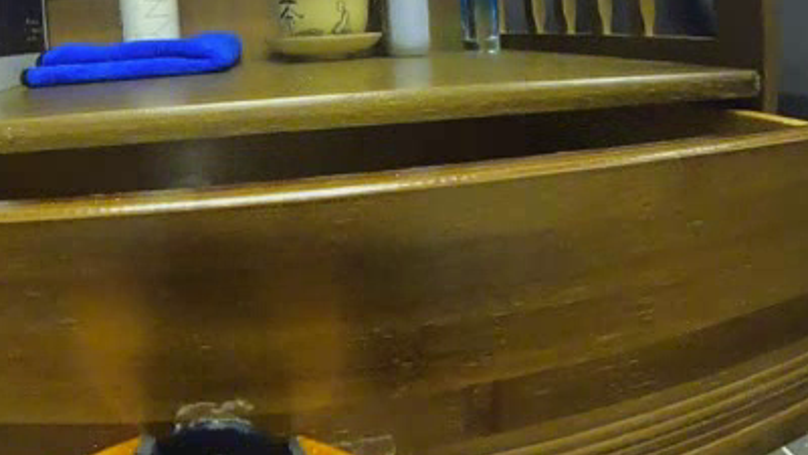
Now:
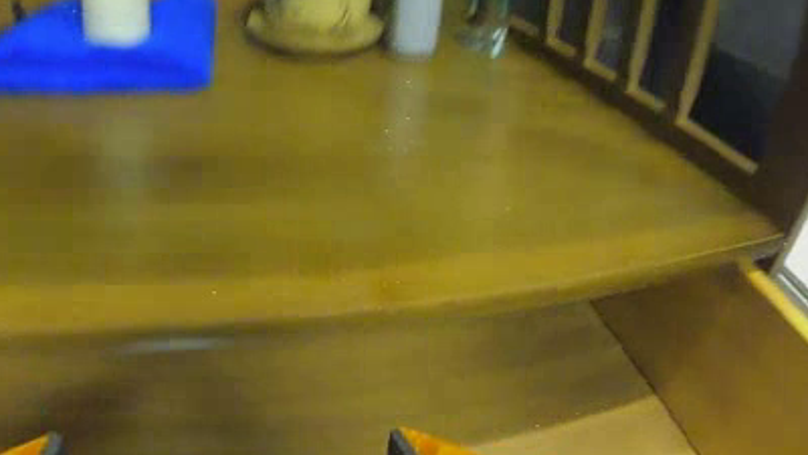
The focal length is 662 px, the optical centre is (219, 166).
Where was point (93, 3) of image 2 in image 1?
[131, 20]
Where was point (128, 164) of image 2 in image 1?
[150, 91]
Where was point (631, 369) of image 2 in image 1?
hidden
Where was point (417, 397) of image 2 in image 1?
hidden
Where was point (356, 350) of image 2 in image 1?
hidden
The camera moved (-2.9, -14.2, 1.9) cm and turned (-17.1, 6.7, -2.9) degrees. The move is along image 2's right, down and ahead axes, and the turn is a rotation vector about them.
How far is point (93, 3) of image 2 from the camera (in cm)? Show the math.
Match in image 1: (131, 20)
Lens distortion: too large to triangulate
Estimated depth: about 37.8 cm
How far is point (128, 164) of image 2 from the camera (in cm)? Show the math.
Match in image 1: (150, 91)
Lens distortion: too large to triangulate
Estimated depth: about 28.3 cm
